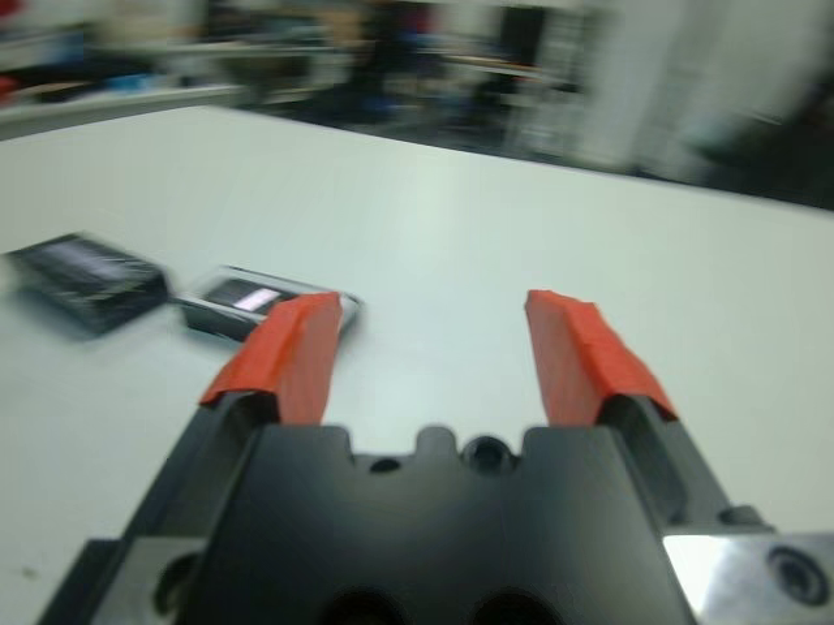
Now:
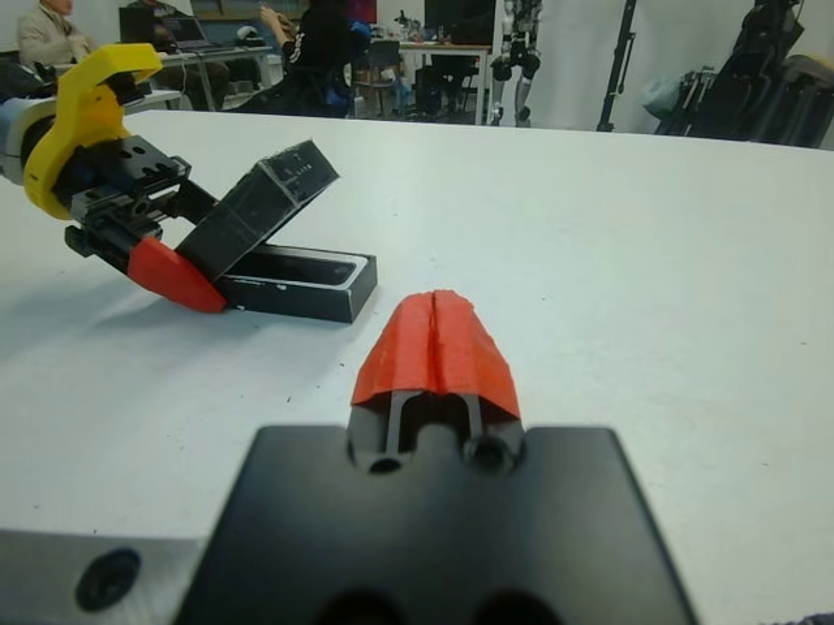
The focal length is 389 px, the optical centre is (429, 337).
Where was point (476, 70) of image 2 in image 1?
[518, 90]
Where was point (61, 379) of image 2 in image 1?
[39, 393]
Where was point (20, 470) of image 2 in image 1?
out of view
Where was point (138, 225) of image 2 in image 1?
moved
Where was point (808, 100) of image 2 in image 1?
out of view
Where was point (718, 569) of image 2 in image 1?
out of view
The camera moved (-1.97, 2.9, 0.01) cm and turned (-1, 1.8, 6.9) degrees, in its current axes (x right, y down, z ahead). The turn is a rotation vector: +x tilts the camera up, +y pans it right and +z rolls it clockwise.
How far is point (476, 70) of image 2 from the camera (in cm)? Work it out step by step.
Match in image 1: (518, 90)
Lens distortion: small
Without the rotation = (518, 90) rotated by (1, -1.8, -6.9) degrees = (475, 74)
Shift in y = 74 - 70 = 4 px, too small to triangulate
Estimated depth ~ 314.2 cm
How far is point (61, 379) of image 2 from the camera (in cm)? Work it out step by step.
Match in image 1: (39, 393)
Lens distortion: too large to triangulate
Estimated depth ~ 19.0 cm
